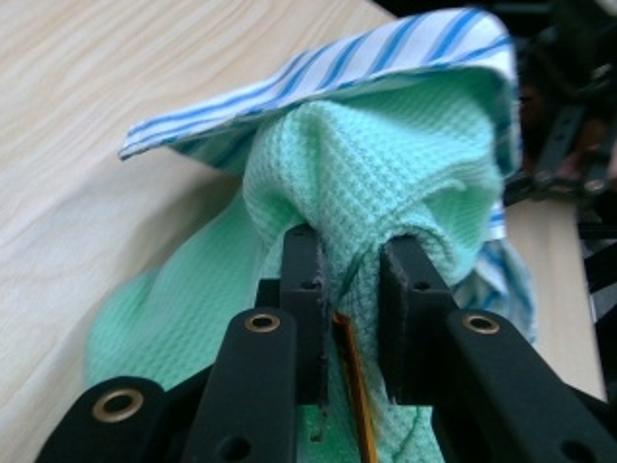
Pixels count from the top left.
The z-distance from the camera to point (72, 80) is 17.6 cm.
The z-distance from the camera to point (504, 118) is 10.6 cm.
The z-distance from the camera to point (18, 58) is 17.0 cm.
